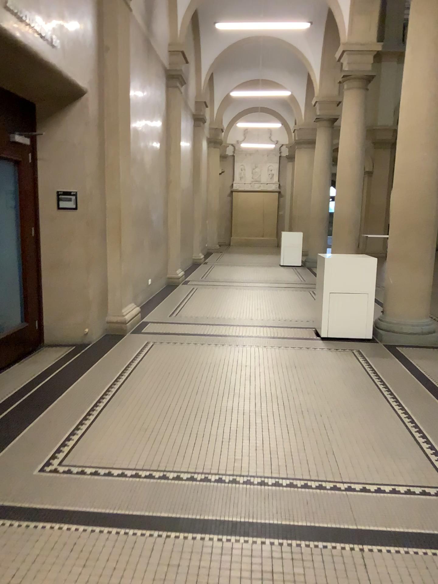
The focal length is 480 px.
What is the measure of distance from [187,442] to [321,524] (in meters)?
1.08

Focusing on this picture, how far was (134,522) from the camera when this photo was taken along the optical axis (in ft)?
7.66

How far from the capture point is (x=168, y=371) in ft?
14.8

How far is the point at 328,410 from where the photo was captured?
369 cm

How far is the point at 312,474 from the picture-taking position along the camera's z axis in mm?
2785

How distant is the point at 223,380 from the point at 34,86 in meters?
3.19

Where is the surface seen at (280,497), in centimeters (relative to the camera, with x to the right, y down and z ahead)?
(32, 109, 255)

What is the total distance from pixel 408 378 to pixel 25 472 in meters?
3.27

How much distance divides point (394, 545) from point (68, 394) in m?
2.68

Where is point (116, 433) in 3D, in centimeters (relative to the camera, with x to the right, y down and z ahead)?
(-70, 96, 326)

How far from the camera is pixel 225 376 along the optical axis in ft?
14.5

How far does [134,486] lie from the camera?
2.63 metres

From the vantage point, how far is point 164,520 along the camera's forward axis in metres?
2.35

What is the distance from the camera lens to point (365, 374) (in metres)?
4.52

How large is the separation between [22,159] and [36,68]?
994 millimetres

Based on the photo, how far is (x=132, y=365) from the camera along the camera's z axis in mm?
4711

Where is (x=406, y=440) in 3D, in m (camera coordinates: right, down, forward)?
(1.24, 1.00, 3.24)

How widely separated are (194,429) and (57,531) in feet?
4.06
